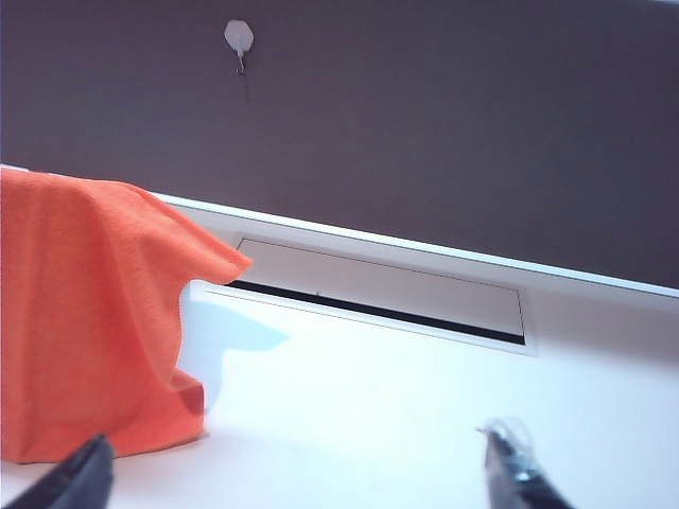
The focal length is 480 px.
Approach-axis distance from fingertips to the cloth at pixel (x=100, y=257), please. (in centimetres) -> Close to 23.2 centimetres.
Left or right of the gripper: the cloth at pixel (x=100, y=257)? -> Left, judging by the image.
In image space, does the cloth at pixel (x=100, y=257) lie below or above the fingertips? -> The cloth at pixel (x=100, y=257) appears above the fingertips in the camera image.
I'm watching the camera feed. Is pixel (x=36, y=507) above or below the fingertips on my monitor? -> Pixel (x=36, y=507) appears below the fingertips in the shot.
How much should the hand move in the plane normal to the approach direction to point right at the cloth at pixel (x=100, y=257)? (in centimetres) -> It's 17.4 centimetres to the left and 10.4 centimetres down in the gripper's frame.
